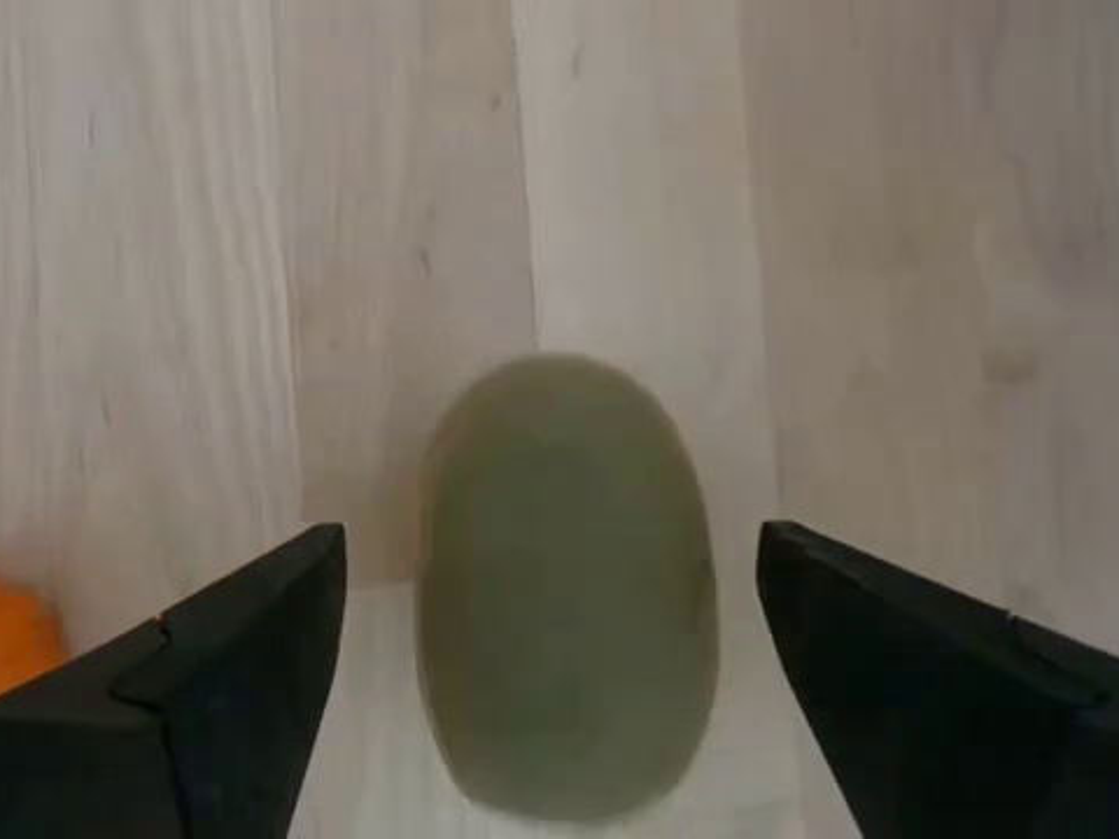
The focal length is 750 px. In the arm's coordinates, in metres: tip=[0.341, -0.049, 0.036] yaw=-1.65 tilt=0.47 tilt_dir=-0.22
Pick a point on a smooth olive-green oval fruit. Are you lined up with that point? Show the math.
Smooth olive-green oval fruit: at (569, 586)
Where the gripper would land: (522, 541)
Error right in the image ≈ 0.009 m
Error up in the image ≈ -0.008 m
Image right, in the arm's axes = (cos(yaw), sin(yaw)) = (cos(-1.65), sin(-1.65)) = (-0.079, -0.997)
Image up, in the arm's axes = (-sin(yaw), cos(yaw)) = (0.997, -0.079)
Move = error right · image right + error up · image up = 0.009 · (-0.079, -0.997) + (-0.008) · (0.997, -0.079) = (-0.009, -0.008) m
Goal = tip + move = (0.341, -0.049) + (-0.009, -0.008) = (0.332, -0.057) m
Distance to move = √((-0.009)² + (-0.008)²) = 0.012 m
Lined up (within 0.02 m)? 0.012 < 0.02, so yes
